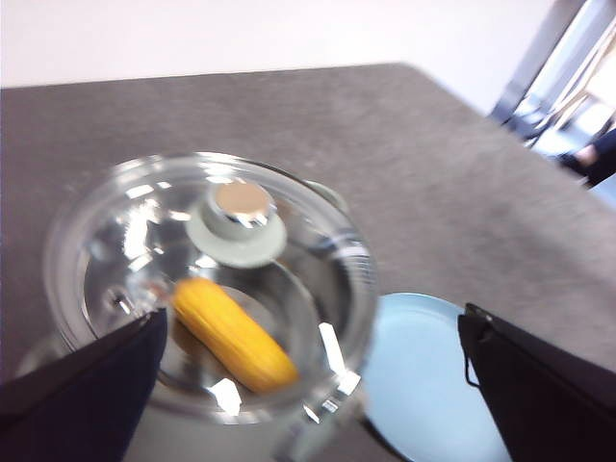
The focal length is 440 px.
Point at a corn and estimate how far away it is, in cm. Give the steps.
Location: (233, 332)
Endpoints: (213, 354), (250, 317)
Size in the image = sqrt((250 - 213)^2 + (354 - 317)^2) = 52 px
Actual size: about 4.1 cm
Depth = focal length * actual size / size in the image = 440 * 4.1 / 52 = 34.7 cm
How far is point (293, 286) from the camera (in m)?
0.447
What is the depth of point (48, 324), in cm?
40.8
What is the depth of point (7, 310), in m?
0.407
